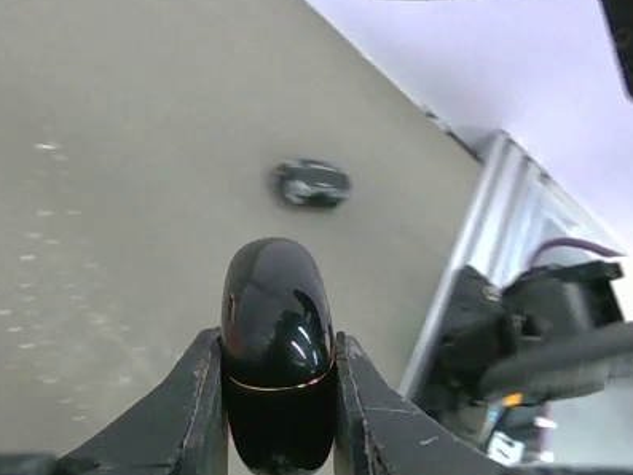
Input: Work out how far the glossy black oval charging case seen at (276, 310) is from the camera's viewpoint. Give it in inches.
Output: 4.7 inches
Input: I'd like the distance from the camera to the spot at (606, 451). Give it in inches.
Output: 23.4 inches
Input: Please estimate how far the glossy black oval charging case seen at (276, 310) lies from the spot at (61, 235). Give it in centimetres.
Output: 30.7 centimetres
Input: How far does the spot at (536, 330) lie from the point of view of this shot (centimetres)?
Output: 42.0 centimetres
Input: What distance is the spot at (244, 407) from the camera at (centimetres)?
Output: 11.7 centimetres
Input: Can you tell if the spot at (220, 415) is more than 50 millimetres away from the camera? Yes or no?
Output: yes
